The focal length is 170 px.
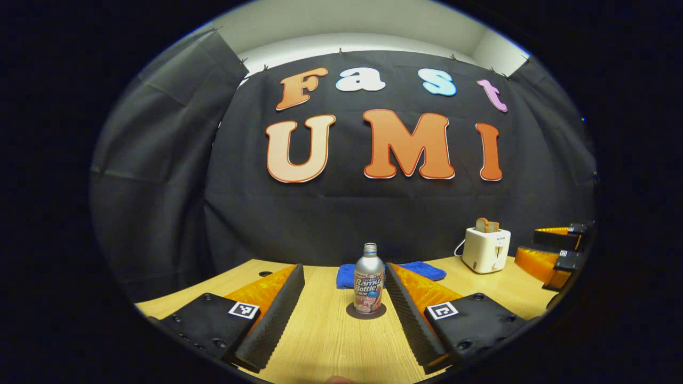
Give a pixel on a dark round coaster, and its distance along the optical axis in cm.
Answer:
(366, 317), 28.7 cm

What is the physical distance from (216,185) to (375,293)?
0.775m

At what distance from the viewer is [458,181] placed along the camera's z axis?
0.557 metres

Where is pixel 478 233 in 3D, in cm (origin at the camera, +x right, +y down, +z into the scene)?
(47.1, 15.3, 43.7)

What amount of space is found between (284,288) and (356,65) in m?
0.967

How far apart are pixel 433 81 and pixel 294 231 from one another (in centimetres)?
105.7

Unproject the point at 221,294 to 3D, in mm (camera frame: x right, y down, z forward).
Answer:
(-337, 317, 305)

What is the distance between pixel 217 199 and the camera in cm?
62.3

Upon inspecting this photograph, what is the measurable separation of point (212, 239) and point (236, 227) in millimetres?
174

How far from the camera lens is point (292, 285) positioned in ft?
0.368

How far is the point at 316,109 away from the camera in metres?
0.625

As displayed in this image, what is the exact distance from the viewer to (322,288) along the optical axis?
0.442 meters

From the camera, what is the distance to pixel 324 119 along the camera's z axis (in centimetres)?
61.5

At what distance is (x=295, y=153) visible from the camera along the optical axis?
0.627 meters

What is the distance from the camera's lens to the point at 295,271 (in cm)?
13.0
